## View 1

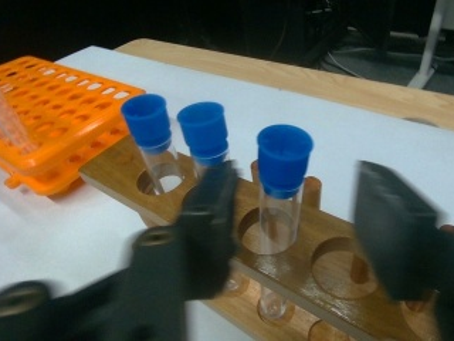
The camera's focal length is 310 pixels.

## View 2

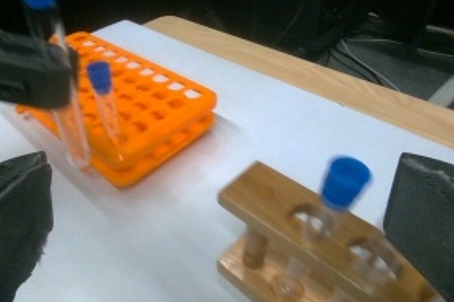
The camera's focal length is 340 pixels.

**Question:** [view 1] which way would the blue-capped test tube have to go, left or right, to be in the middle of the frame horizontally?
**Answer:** right

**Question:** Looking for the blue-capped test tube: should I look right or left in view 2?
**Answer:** left

